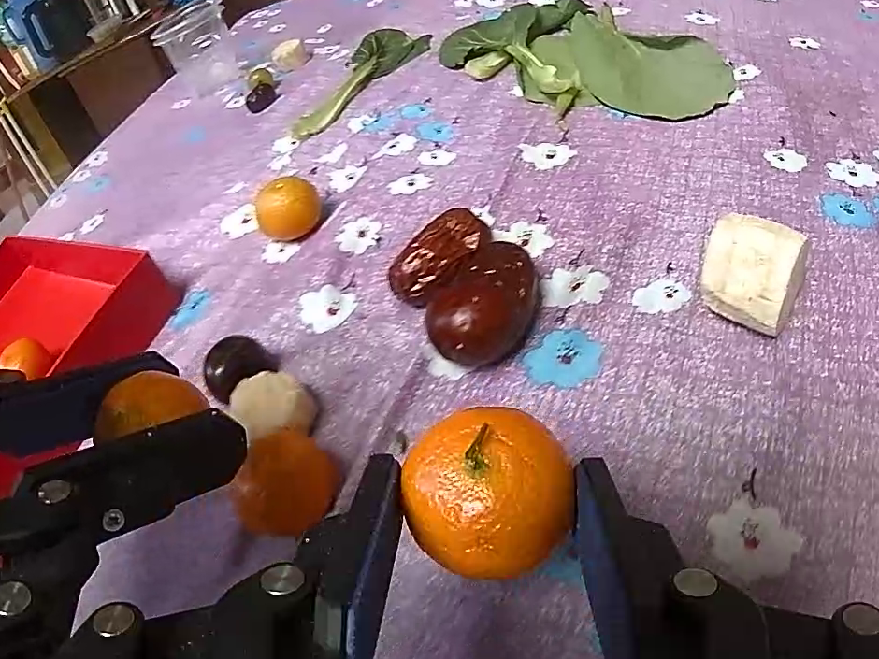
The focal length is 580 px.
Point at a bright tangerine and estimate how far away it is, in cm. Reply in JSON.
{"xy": [485, 491], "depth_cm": 10.3}
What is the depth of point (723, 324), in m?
0.188
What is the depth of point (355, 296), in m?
0.236
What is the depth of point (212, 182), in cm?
34.4
